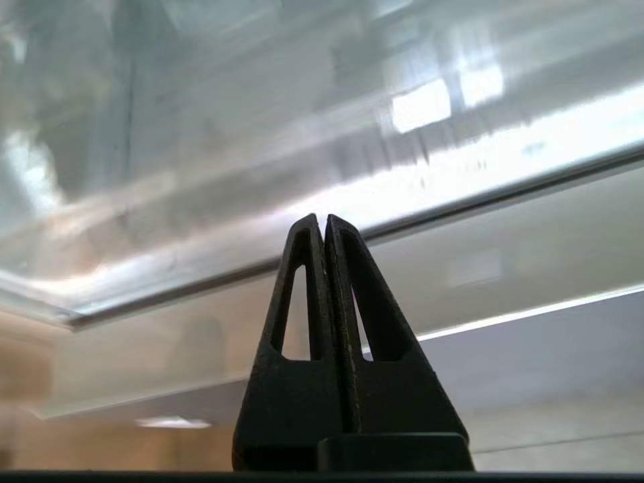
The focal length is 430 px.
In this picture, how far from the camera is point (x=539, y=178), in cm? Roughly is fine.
21

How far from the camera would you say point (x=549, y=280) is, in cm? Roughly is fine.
20

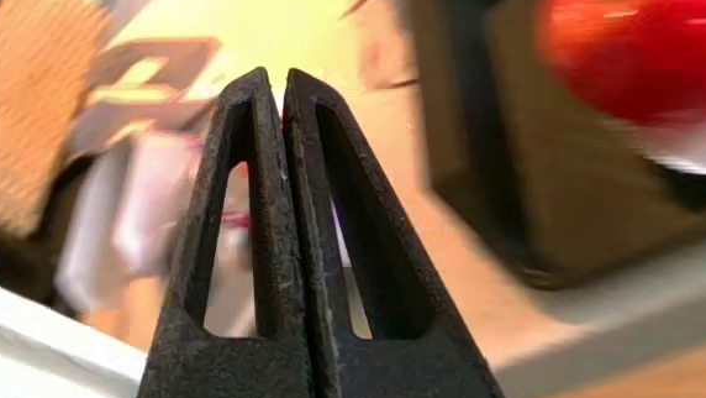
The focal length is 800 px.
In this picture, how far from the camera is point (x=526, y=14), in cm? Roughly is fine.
45

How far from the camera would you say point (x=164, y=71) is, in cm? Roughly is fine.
75

